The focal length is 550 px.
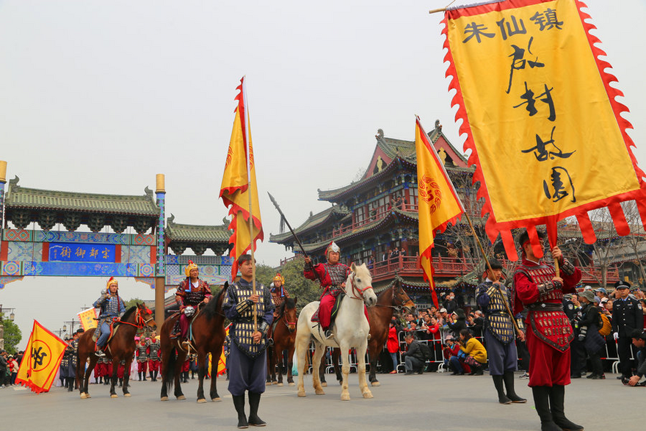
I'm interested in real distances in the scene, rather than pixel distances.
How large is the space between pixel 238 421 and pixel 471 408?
2922 mm

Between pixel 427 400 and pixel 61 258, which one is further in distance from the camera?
pixel 61 258

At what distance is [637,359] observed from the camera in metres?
10.2

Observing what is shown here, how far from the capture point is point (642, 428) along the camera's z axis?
492 cm

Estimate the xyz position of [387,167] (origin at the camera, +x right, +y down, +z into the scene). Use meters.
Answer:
(4.18, -3.16, 35.53)

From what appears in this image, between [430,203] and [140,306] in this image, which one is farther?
[140,306]

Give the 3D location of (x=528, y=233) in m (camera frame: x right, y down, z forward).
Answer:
(1.98, 0.17, 5.25)

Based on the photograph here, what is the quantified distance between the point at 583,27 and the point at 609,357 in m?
9.55

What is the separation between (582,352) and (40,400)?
1197cm

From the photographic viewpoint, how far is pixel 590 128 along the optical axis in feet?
17.3

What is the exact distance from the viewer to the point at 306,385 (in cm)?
1202

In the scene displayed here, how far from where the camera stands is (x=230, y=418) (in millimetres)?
6996

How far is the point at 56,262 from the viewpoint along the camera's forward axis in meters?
30.9

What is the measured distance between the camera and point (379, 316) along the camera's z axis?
11484 millimetres

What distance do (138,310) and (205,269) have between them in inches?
950

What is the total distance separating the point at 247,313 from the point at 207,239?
29987 millimetres

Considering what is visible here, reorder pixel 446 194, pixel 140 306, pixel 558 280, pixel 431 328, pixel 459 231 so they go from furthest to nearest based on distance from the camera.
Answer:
pixel 459 231
pixel 431 328
pixel 140 306
pixel 446 194
pixel 558 280

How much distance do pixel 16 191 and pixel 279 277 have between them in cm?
2598

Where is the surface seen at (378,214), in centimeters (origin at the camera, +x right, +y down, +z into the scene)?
(375, -5, 3691)

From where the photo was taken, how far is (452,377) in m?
13.2

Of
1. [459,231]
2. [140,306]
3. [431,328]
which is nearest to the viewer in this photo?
[140,306]

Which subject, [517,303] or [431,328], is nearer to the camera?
[517,303]

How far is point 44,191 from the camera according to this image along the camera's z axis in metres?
33.0
